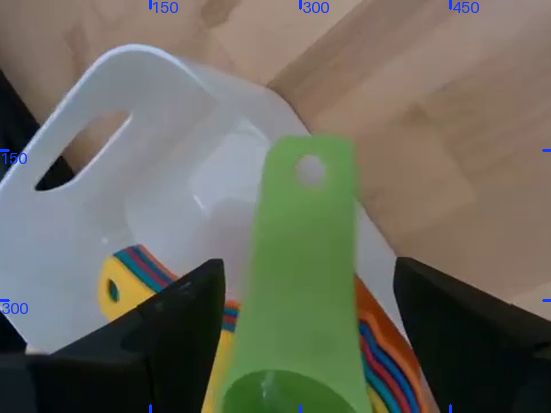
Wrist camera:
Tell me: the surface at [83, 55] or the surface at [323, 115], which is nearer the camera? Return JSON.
{"estimate": "surface at [323, 115]"}

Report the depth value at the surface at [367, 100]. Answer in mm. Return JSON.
{"estimate_mm": 167}

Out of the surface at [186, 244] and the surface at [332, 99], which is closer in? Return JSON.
{"estimate": "surface at [332, 99]"}

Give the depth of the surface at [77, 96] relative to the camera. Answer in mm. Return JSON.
{"estimate_mm": 123}

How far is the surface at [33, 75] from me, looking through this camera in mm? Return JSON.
{"estimate_mm": 228}

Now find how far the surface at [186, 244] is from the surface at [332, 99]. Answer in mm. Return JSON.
{"estimate_mm": 117}

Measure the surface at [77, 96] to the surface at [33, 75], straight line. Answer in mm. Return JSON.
{"estimate_mm": 142}

